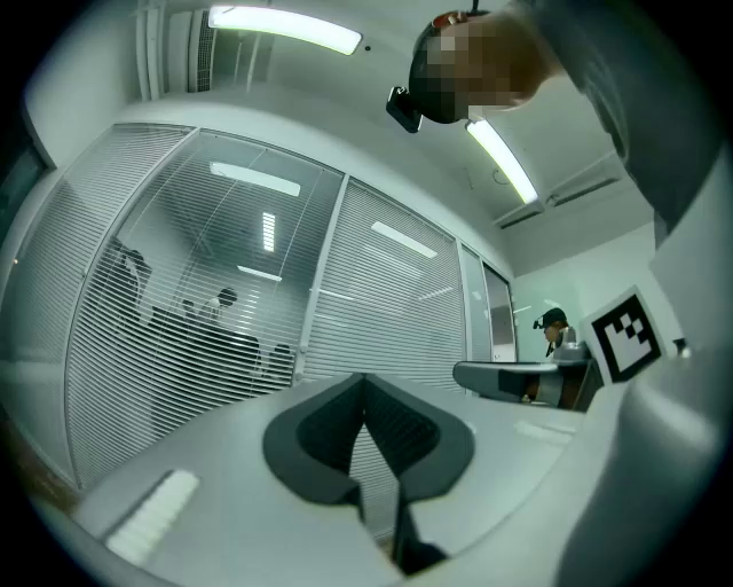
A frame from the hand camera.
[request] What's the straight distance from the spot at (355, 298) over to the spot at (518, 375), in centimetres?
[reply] 74.8 cm
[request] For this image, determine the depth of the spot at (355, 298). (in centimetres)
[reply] 82.6 cm
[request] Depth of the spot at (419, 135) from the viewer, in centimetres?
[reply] 141.7 cm
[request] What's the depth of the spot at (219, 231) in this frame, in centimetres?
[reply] 59.6 cm
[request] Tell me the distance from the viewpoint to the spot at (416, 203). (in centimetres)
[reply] 124.6 cm
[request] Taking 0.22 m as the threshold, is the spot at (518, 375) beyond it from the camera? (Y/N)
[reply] N
